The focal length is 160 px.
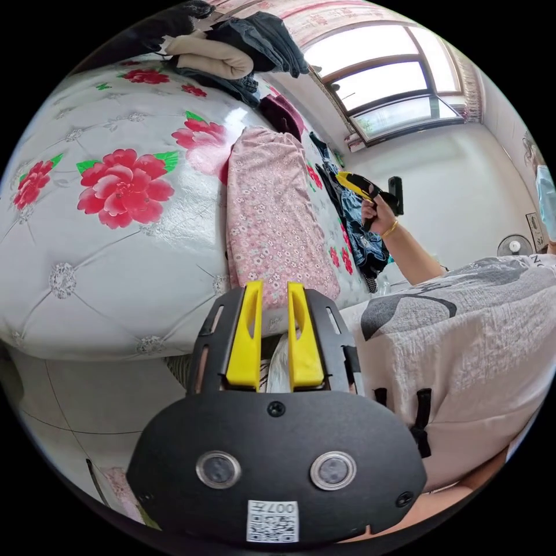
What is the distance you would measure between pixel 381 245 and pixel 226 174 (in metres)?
1.061

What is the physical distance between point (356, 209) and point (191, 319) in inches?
42.64

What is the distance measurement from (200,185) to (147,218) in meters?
0.103

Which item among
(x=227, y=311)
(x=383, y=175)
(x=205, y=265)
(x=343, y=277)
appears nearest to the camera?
(x=227, y=311)

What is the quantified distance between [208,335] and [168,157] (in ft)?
0.883

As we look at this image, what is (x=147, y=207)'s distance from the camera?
0.146 meters

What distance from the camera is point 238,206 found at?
9.46 inches

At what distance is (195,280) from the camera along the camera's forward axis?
0.179 meters

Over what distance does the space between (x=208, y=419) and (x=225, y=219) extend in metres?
0.248

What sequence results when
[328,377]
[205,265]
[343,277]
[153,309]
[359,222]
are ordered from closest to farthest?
[328,377]
[153,309]
[205,265]
[343,277]
[359,222]

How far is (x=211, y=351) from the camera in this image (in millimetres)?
70

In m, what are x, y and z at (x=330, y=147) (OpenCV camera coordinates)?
(0.700, -1.847, 1.722)

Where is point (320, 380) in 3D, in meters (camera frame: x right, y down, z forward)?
(0.018, 0.042, 0.061)

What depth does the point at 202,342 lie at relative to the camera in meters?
0.073

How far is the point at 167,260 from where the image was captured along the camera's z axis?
0.159 metres

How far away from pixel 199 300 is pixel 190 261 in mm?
49

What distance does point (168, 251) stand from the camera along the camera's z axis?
0.528 ft

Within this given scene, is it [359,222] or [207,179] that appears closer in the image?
[207,179]

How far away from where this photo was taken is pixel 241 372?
0.208 feet

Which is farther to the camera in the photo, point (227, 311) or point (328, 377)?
point (227, 311)

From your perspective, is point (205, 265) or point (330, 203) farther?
point (330, 203)

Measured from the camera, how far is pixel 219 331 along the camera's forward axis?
79mm

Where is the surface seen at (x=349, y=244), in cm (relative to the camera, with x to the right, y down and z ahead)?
(38.9, -20.9, 84.4)
